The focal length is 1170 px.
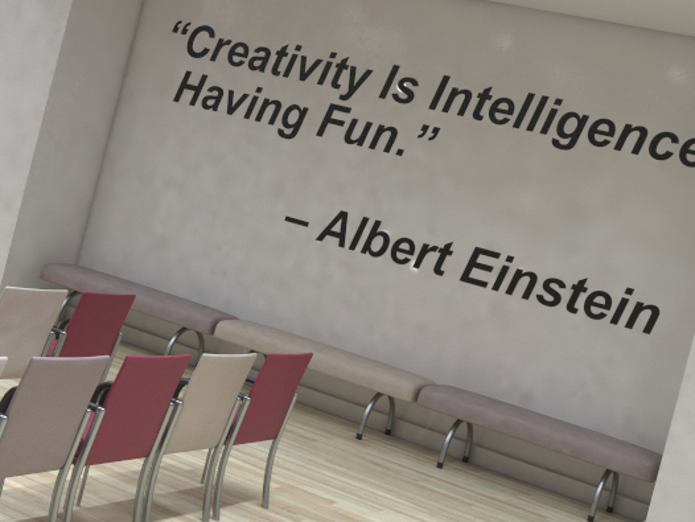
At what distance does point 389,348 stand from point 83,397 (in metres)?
4.72

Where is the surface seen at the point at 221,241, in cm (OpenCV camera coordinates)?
(-107, -17, 1022)

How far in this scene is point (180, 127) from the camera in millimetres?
10497

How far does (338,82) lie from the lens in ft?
32.1

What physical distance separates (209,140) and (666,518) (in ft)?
16.9

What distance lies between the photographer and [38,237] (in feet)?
34.3

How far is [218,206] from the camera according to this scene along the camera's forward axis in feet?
33.6

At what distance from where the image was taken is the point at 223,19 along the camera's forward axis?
1036 cm

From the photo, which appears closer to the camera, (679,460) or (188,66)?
(679,460)

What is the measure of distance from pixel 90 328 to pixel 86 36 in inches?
170

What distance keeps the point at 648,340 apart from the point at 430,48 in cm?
293

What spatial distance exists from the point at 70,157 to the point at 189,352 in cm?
201

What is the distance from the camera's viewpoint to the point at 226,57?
10.3 m

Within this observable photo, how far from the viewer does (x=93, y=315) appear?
6.71 meters

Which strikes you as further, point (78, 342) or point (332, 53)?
point (332, 53)

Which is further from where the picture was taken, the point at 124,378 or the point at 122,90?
the point at 122,90

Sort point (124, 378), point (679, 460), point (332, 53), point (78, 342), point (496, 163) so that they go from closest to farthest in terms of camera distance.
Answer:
point (124, 378) < point (78, 342) < point (679, 460) < point (496, 163) < point (332, 53)

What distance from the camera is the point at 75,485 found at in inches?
201

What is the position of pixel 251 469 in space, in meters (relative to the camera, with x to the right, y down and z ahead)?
(-0.57, 1.26, 7.22)

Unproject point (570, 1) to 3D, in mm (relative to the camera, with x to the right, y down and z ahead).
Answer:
(1604, -1872, 8314)

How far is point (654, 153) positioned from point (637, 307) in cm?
114

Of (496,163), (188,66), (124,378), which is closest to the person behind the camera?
(124,378)

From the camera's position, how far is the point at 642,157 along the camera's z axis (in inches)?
335
